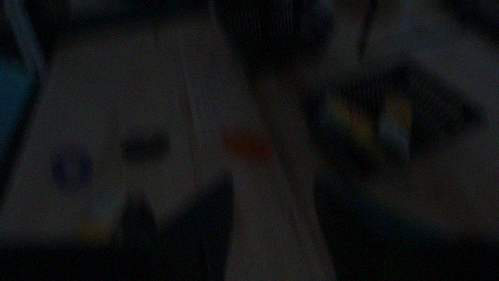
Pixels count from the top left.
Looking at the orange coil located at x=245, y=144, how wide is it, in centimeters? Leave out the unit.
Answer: 2.4
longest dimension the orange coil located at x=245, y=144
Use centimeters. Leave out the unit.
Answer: 6.8
